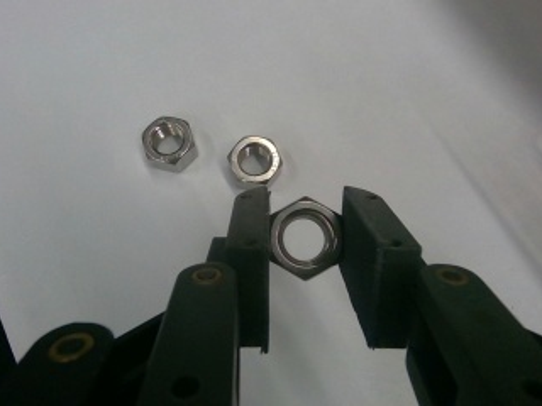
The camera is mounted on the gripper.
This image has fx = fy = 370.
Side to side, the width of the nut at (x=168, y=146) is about 2.0 cm.
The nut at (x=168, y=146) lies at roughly 16.5 cm from the camera.
